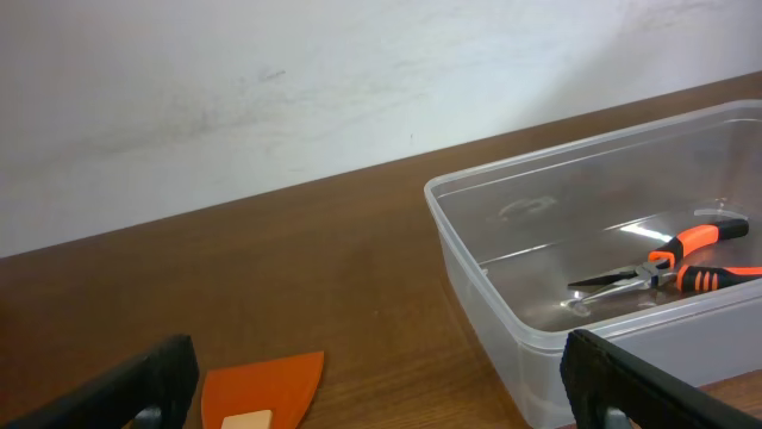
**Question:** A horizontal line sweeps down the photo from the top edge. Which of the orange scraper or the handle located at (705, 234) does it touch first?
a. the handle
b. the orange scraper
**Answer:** a

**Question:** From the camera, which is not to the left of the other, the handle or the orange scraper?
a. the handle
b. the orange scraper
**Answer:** a

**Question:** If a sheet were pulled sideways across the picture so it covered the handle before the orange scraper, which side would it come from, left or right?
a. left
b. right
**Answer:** b

